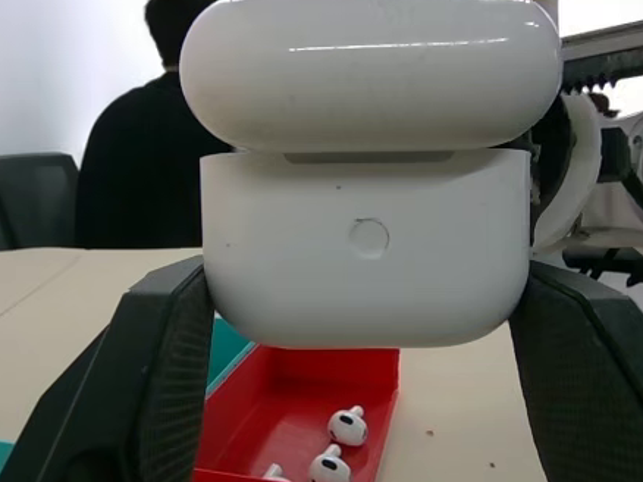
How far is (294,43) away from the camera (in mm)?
75

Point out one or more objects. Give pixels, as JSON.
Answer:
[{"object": "person", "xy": [162, 134]}]

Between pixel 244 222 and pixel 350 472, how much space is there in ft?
0.71

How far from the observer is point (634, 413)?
0.202 ft

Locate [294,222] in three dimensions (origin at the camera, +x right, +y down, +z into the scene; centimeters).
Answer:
(-0.4, -0.3, 8.5)

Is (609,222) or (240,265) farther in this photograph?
(609,222)

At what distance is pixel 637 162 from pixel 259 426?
0.23m

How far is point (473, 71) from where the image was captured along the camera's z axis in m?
0.07

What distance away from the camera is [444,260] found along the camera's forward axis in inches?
3.29

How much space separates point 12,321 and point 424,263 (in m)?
0.53

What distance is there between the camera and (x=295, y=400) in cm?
35.3

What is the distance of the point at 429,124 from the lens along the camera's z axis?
76 millimetres

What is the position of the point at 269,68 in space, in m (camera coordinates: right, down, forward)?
(-0.007, -0.022, 0.075)

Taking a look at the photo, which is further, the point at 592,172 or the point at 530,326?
the point at 592,172

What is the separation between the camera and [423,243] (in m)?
0.08

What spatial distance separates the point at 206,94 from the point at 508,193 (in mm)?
45

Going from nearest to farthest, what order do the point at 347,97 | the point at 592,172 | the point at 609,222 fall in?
the point at 347,97
the point at 592,172
the point at 609,222

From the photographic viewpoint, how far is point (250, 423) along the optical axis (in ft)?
1.08
